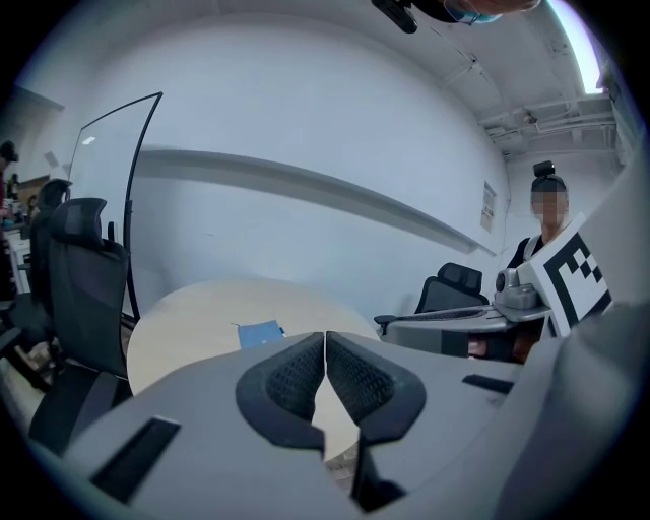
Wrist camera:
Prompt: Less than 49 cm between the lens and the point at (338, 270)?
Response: no

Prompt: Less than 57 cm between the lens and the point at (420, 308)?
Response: no

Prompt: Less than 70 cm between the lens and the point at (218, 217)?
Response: no

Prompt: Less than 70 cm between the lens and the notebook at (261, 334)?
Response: yes

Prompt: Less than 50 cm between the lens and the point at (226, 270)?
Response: no

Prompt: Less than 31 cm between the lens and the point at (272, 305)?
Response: no

